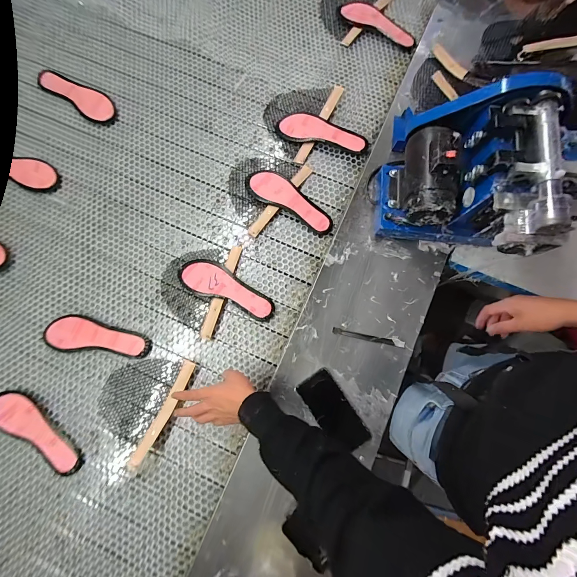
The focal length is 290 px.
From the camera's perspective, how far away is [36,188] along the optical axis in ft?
2.27

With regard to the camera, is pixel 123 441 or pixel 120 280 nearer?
pixel 123 441

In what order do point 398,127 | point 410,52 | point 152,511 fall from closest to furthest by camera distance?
1. point 152,511
2. point 398,127
3. point 410,52

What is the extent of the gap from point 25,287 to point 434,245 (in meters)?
0.94

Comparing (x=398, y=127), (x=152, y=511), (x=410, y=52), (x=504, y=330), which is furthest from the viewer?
(x=410, y=52)

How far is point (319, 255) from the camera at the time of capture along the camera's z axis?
674 mm

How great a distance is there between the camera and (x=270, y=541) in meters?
0.58

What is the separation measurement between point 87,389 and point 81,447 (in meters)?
0.12

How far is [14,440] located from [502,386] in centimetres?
92.5

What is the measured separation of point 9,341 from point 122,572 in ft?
1.75

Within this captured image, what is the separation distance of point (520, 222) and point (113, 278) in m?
0.81

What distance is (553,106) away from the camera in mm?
433

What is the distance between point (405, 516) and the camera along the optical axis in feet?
0.97

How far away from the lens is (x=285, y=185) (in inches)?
26.80

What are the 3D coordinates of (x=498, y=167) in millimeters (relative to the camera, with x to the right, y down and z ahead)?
(326, -189, 449)

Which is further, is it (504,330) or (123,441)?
(123,441)

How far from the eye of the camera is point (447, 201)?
0.50m

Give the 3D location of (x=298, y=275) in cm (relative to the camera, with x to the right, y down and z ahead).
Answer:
(2.2, -2.9, 66.6)

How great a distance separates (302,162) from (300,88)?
21.7cm

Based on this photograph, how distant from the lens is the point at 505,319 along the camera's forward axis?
527 mm

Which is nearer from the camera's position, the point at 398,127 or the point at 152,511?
the point at 152,511

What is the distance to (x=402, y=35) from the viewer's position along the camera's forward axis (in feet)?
2.51

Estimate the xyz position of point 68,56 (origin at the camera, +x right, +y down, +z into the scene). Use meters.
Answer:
(-0.590, -0.621, 0.773)
